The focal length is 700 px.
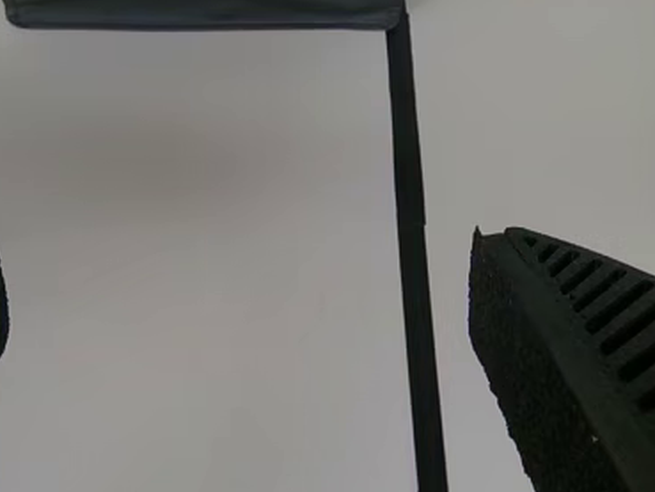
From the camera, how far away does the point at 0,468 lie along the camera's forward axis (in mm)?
393

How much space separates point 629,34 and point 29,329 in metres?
0.492

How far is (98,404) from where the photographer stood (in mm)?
412

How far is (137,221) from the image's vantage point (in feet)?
1.493

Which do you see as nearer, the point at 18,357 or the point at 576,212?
the point at 18,357

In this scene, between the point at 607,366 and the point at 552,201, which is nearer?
the point at 607,366

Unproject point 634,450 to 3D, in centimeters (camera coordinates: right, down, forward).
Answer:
(3.1, 2.0, 7.3)

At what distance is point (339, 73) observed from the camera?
0.513 metres

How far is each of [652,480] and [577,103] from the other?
49.6cm

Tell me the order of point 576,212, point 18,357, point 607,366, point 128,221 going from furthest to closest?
point 576,212
point 128,221
point 18,357
point 607,366

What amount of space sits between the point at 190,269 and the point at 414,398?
0.161m

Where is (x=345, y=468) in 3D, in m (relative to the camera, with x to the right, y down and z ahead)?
(0.010, 0.128, 0.414)

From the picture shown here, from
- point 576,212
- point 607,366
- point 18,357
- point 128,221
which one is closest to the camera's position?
point 607,366

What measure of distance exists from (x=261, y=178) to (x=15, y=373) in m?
0.199

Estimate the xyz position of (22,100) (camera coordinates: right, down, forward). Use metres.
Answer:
(-0.218, -0.104, 0.479)

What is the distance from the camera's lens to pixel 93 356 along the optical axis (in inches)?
16.58

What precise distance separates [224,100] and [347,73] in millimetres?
93

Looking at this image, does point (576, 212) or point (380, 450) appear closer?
point (380, 450)

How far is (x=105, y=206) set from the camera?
457mm

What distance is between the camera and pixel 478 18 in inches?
21.40

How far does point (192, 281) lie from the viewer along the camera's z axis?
444mm

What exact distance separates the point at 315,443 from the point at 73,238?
0.200m

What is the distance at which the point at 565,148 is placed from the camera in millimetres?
507
